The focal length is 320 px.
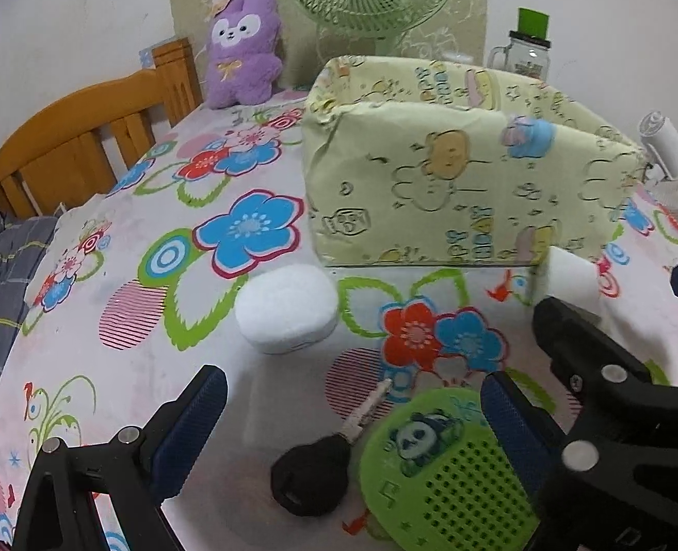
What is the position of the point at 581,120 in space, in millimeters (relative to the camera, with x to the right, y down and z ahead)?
(174, -114, 159)

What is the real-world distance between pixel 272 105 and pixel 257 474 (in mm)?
482

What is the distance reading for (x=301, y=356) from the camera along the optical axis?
15.2 centimetres

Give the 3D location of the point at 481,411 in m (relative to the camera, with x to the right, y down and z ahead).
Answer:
(0.060, 0.058, 0.117)

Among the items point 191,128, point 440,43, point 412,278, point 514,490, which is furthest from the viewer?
point 440,43

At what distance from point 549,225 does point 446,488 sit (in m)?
0.146

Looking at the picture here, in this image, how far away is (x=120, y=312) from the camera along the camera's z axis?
176 millimetres

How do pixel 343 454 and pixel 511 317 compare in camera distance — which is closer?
pixel 343 454

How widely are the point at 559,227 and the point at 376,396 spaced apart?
0.455 ft

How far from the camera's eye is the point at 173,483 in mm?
64

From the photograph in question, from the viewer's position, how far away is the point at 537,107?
0.214 metres

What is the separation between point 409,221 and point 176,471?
0.476 ft

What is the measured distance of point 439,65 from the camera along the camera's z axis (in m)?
0.212

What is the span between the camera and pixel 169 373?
0.482 feet

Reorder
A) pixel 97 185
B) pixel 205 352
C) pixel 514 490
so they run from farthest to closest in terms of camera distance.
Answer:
pixel 97 185, pixel 205 352, pixel 514 490

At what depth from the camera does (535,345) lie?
0.144 meters

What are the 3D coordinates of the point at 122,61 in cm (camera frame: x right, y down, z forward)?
(-46.2, -45.0, 43.3)

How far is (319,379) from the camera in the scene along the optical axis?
0.143m

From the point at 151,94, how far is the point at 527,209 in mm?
661

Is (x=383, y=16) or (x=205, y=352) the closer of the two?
(x=205, y=352)

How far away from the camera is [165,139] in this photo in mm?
388

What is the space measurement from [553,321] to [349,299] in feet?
0.358

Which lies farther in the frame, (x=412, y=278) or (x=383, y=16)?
(x=383, y=16)
